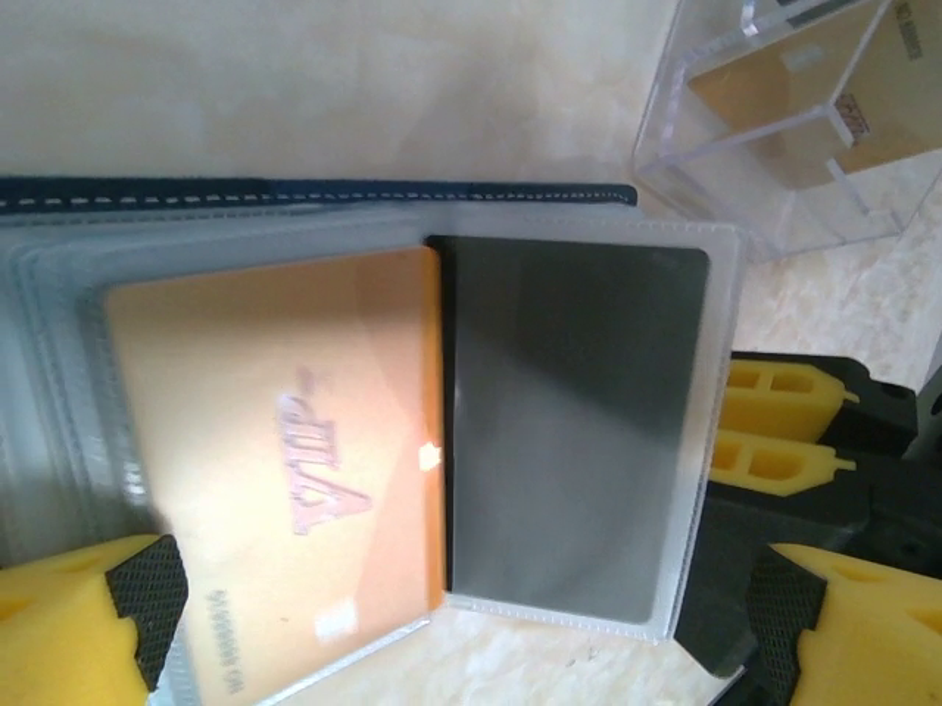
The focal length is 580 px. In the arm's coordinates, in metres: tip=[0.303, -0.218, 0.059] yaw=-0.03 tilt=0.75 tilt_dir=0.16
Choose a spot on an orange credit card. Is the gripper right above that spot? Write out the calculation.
Orange credit card: pixel (280, 456)
Spot straight below the gripper: (361, 493)
Offset right in the picture ≈ -0.015 m
Offset up in the picture ≈ 0.013 m
Picture right, in the arm's axes = (cos(yaw), sin(yaw)) = (cos(-0.03), sin(-0.03)) = (1.000, -0.030)
Picture up, in the arm's axes = (-sin(yaw), cos(yaw)) = (0.030, 1.000)
Move = offset right * picture right + offset up * picture up = -0.015 * (1.000, -0.030) + 0.013 * (0.030, 1.000) = (-0.015, 0.013) m
Goal = tip + move = (0.303, -0.218) + (-0.015, 0.013) = (0.288, -0.205) m
Distance to move = sqrt((-0.015)^2 + 0.013^2) = 0.01985 m
Lined up (within 0.02 m)? 0.01985 < 0.02, so yes
